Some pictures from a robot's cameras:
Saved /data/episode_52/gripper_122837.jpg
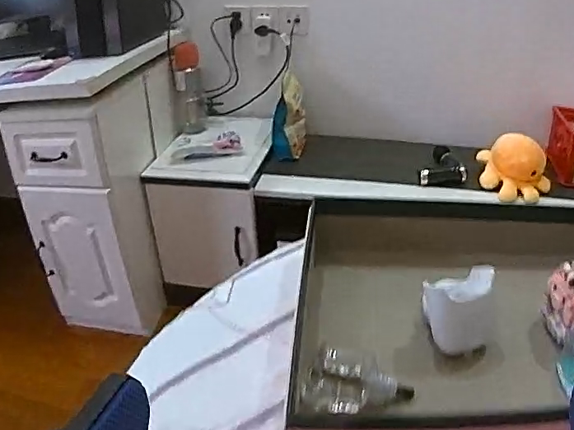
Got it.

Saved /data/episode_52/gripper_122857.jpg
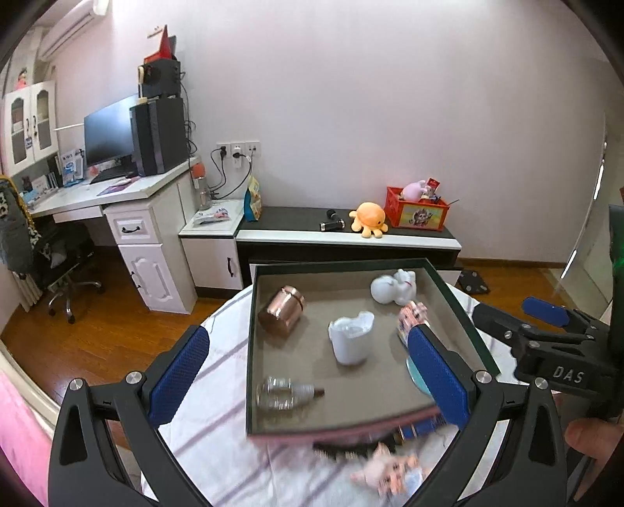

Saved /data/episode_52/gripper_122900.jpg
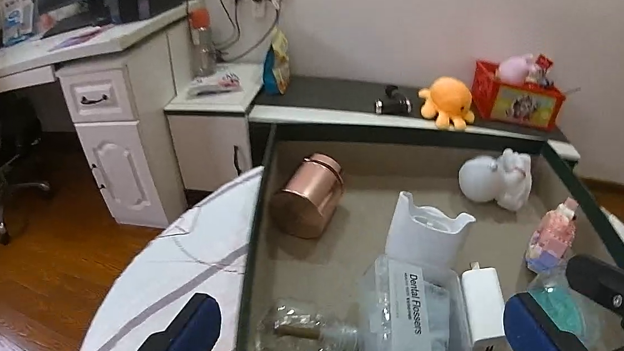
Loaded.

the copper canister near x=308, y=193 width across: 1.7 inches
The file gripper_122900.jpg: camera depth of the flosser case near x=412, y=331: 6.8 inches
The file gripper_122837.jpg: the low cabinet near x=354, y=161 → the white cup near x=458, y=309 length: 41.1 inches
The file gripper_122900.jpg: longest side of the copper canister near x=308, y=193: 2.7 inches
